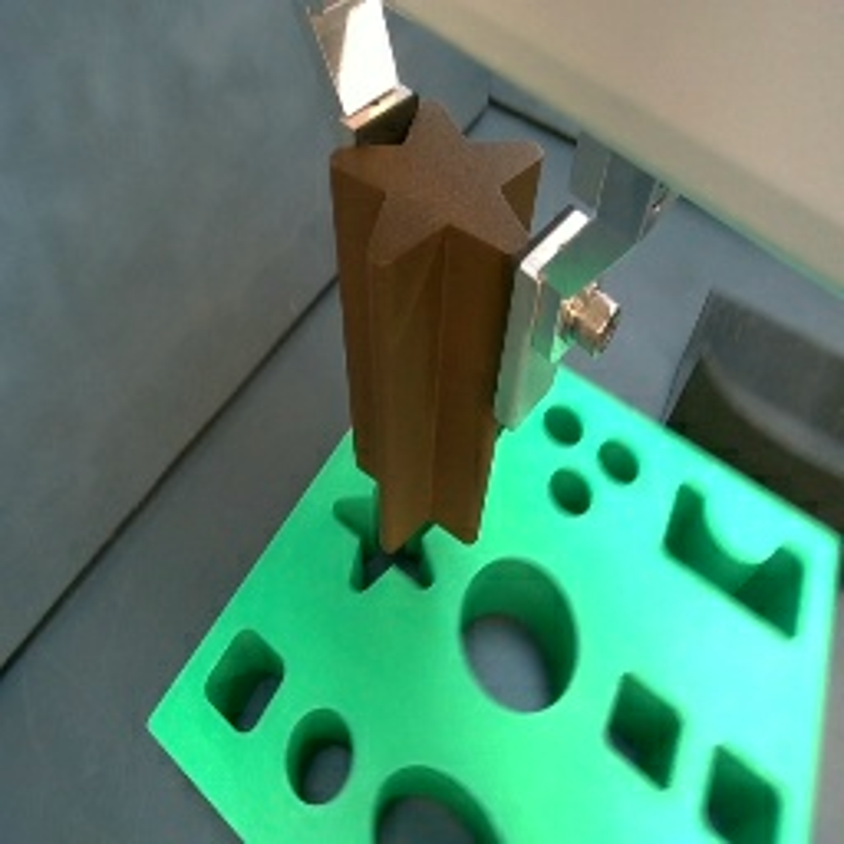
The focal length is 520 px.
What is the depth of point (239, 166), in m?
0.31
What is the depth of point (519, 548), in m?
0.24
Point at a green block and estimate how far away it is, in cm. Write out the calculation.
Location: (677, 611)
Edges: (229, 608), (832, 608)
Span in the image = 832 - 229 = 603 px
Real span ~ 27.4 cm
Depth = focal length * real span / span in the image = 520 * 27.4 / 603 = 23.6 cm
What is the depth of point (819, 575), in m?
0.24
